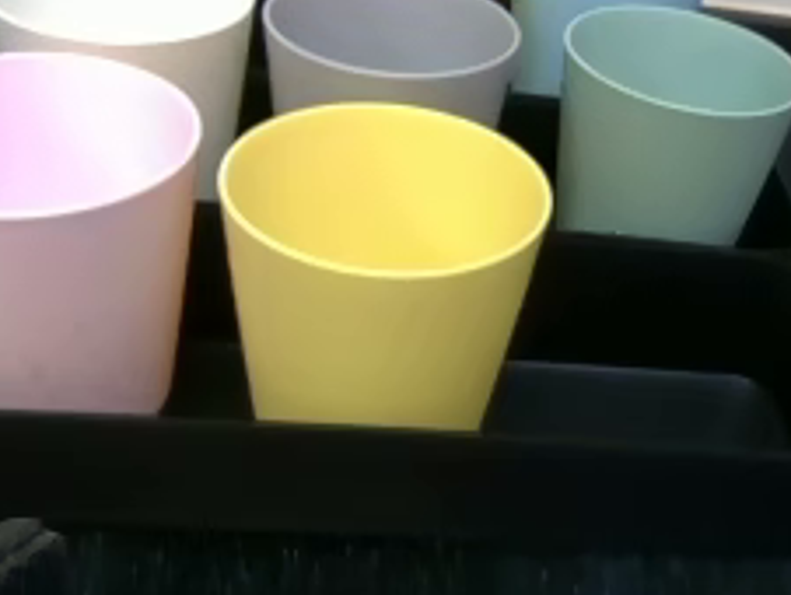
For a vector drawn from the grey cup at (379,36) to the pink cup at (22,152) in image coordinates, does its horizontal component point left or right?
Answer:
Left.
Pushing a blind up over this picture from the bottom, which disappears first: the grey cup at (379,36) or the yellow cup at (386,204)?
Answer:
The yellow cup.
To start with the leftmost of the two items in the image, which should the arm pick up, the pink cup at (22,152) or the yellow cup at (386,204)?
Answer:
The pink cup.
